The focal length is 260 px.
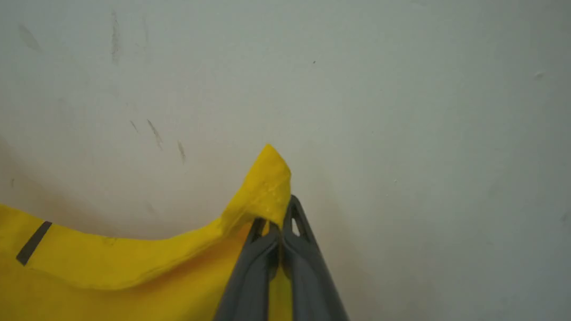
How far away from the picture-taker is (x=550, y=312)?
7.86 inches

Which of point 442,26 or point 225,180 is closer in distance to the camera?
point 442,26

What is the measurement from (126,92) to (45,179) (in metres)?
0.125

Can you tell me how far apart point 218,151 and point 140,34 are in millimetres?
77

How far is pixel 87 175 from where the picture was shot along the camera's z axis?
19.5 centimetres

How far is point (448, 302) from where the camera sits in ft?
0.688

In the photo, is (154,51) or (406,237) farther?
(406,237)

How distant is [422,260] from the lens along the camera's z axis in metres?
0.189

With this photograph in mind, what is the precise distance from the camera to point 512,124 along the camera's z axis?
0.436 feet

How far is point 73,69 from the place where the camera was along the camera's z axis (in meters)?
0.153

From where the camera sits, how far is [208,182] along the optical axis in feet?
0.595

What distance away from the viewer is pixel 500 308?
20.5 centimetres

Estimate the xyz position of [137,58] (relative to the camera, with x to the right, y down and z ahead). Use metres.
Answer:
(-0.083, -0.057, 0.144)

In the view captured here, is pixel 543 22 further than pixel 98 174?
No

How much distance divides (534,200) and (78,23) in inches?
11.01

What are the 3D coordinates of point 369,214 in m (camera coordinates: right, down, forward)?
(0.056, 0.036, 0.175)

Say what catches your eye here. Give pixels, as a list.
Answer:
- garment (76, 296)

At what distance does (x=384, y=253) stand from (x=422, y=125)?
3.98 inches
